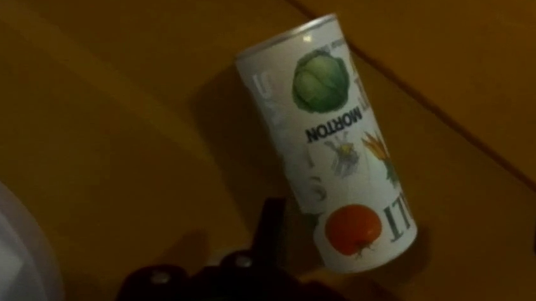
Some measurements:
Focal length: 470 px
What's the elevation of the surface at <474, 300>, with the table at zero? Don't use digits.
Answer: Zero centimetres
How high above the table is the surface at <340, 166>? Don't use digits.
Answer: Five centimetres
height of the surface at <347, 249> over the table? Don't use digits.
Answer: Five centimetres
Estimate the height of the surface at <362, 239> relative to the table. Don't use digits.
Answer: Five centimetres
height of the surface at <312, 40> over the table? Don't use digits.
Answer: Five centimetres
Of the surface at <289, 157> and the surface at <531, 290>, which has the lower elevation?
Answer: The surface at <531, 290>
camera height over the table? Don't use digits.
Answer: Twenty centimetres
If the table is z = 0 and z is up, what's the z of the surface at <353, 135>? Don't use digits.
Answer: Four centimetres
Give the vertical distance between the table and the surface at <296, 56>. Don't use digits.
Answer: Five centimetres
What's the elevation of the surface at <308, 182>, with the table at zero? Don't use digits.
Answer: Five centimetres
